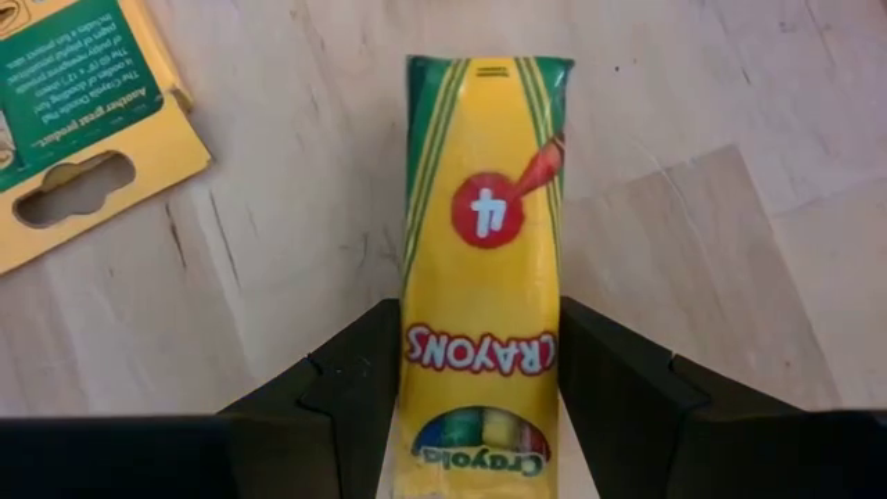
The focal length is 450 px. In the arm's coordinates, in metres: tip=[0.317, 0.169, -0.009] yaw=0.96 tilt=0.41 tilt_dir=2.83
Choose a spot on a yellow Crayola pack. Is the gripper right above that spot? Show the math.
Yellow Crayola pack: pixel (476, 451)
Where the gripper would land: (484, 324)
Error right in the image: about -0.001 m
Error up in the image: about -0.021 m
Image right, in the arm's axes = (cos(yaw), sin(yaw)) = (cos(0.96), sin(0.96)) = (0.574, 0.819)
Image up, in the arm's axes = (-sin(yaw), cos(yaw)) = (-0.819, 0.574)
Move = error right * image right + error up * image up = -0.001 * (0.574, 0.819) + (-0.021) * (-0.819, 0.574) = (0.017, -0.013) m
New position = tip + move = (0.317, 0.169) + (0.017, -0.013) = (0.334, 0.156) m
Length of the move = sqrt(0.017^2 + (-0.013)^2) = 0.021 m
Lined up (within 0.02 m)? 0.021 >= 0.02, so no
